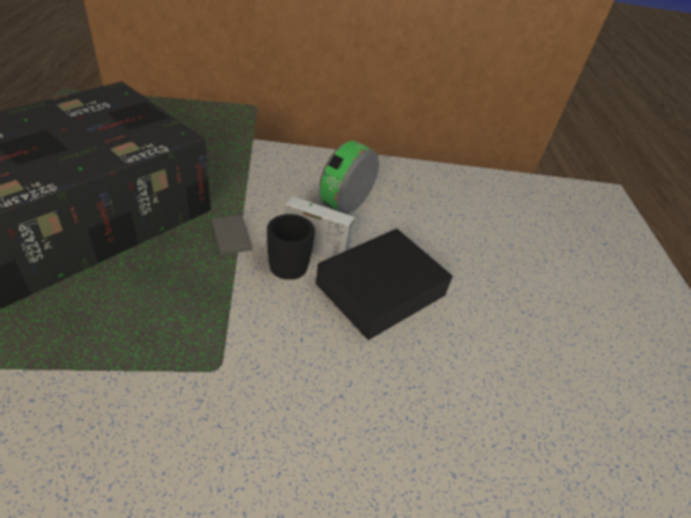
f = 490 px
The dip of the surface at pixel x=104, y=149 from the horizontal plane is 0°.
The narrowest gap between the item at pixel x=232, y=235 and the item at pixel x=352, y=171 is 9.4 centimeters.
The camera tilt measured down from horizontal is 43°.
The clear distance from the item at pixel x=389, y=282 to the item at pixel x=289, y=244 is 1.4 centimeters.
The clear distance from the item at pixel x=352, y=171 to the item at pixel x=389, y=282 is 6.6 centimeters.
